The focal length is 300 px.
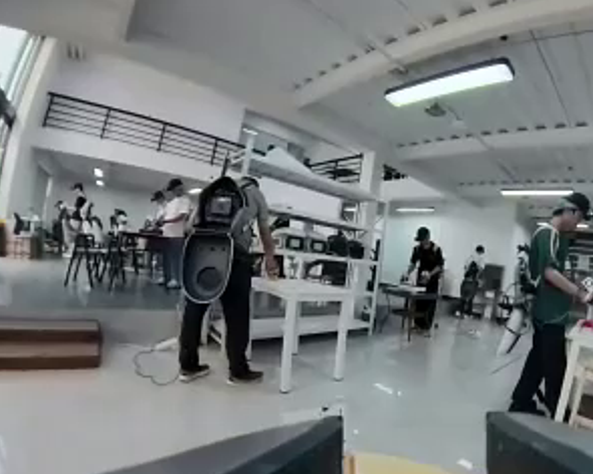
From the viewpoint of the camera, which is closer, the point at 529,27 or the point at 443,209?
the point at 529,27

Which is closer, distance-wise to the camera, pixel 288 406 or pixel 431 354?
pixel 288 406

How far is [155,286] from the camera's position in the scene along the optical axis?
452.7 centimetres

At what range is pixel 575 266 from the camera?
11.876ft

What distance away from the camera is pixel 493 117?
2891 mm

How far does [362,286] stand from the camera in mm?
4230

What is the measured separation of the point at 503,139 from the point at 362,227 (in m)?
2.142

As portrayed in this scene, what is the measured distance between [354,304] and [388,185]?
89.11 inches

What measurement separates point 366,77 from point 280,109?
126.9 cm

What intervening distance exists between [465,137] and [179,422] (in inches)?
168.63

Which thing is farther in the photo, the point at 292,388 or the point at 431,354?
the point at 431,354

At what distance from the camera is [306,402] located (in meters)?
2.001

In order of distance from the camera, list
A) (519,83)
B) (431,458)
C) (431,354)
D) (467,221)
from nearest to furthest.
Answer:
1. (431,458)
2. (519,83)
3. (431,354)
4. (467,221)

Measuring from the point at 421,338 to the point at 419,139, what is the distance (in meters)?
2.905

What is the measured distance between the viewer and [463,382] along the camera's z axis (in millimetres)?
2270

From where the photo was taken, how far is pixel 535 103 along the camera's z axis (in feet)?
7.638

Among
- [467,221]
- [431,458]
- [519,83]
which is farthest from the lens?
[467,221]

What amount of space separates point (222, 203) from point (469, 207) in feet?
13.551

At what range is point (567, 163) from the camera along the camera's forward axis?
3161 millimetres

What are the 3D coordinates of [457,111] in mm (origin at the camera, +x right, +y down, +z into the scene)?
(1744, -1525, 3061)

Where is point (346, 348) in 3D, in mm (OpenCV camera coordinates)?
(512, 1252, 3260)

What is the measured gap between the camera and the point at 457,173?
4573mm

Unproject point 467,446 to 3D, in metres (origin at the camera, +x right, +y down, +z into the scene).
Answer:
(0.919, 1.267, 1.340)
